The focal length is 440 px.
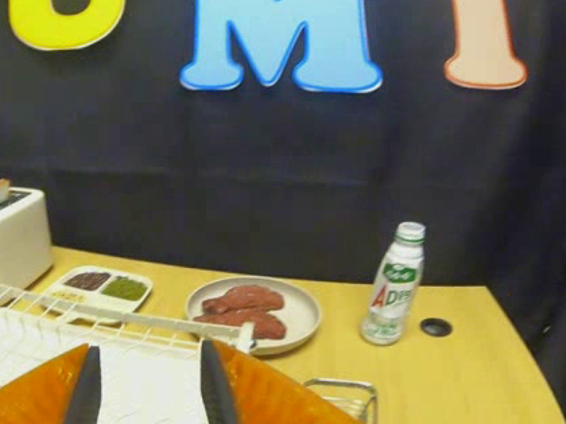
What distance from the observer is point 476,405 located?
469 millimetres

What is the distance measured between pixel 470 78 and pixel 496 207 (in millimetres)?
272

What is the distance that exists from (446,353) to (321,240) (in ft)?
1.078

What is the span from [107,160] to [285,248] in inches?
14.89

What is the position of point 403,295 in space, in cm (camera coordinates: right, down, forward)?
(16.7, 12.8, 57.4)

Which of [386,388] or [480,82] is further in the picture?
[480,82]

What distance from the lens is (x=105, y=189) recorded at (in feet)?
2.563

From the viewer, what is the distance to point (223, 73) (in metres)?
0.714

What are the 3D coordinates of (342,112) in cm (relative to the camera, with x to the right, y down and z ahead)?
(10.8, -18.8, 73.0)

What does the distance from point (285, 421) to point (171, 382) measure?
16.91 inches

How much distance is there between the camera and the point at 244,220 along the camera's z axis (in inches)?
31.24

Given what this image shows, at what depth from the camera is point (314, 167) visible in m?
0.761

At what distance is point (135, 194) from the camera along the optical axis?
30.84 inches

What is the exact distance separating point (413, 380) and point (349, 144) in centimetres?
44.1

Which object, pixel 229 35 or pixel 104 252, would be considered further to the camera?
pixel 104 252

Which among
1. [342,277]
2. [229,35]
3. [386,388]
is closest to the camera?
[386,388]

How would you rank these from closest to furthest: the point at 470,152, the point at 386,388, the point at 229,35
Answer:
the point at 386,388, the point at 229,35, the point at 470,152

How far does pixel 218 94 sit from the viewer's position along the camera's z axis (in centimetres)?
72.6

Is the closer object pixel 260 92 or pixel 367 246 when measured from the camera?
pixel 260 92

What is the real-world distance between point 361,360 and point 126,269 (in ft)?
1.496

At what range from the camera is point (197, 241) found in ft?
2.649

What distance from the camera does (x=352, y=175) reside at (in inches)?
30.05

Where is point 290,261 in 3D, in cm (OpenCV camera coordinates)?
(1.6, 10.5, 81.4)
